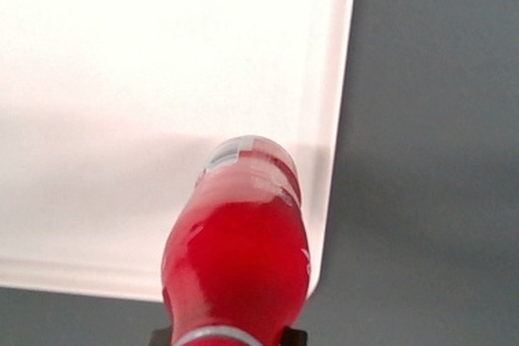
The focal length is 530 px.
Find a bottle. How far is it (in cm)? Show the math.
Position in the image: (235, 253)
Edges: (166, 304), (296, 316)
Span in the image = sqrt((296 - 166)^2 + (316 - 304)^2) = 131 px
Real span ≈ 4.0 cm
Depth = focal length * real span / span in the image = 530 * 4.0 / 131 = 16.2 cm
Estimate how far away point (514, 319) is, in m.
0.397
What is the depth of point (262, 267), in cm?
16.4
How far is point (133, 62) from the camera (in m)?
0.347
